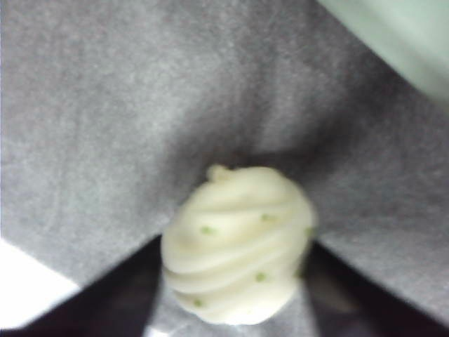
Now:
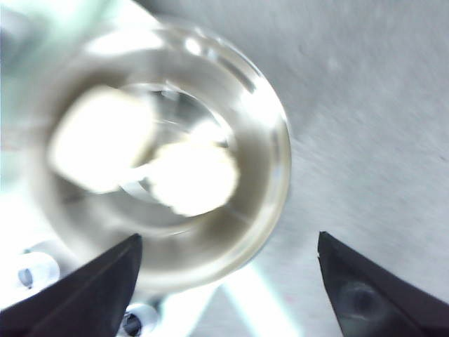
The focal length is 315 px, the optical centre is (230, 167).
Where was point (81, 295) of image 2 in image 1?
on the gripper
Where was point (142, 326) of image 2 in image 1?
out of view
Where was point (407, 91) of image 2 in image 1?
out of view
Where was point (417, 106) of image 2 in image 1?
out of view
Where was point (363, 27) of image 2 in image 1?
out of view
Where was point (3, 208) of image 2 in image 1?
out of view
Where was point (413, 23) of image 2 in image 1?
out of view
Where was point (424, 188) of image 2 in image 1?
out of view
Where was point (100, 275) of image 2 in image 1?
on the gripper
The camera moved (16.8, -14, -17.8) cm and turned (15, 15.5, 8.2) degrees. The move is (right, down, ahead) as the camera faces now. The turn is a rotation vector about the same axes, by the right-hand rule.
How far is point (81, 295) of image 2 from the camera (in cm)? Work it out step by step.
Match in image 1: it moves with the camera, so can't triangulate
Depth ~ 8.1 cm
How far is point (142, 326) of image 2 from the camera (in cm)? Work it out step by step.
Match in image 1: out of view, so can't triangulate
Depth ~ 25.2 cm
